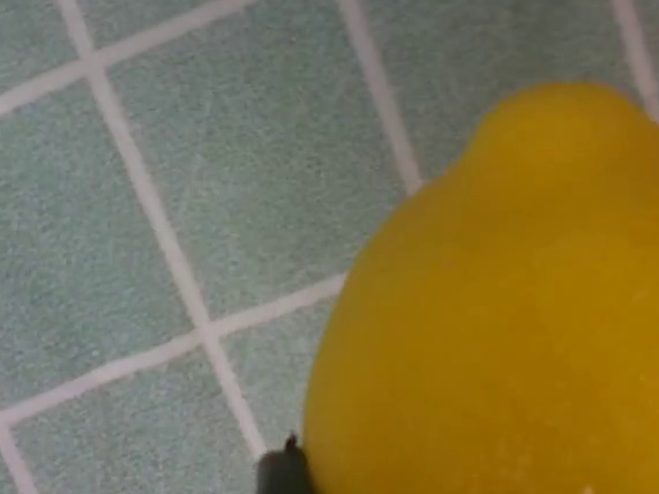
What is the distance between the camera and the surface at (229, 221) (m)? 0.171
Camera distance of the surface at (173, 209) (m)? 0.170
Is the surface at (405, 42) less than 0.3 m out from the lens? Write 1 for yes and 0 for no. 1
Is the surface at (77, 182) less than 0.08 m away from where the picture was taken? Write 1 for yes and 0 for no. 0
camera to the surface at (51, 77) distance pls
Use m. 0.164
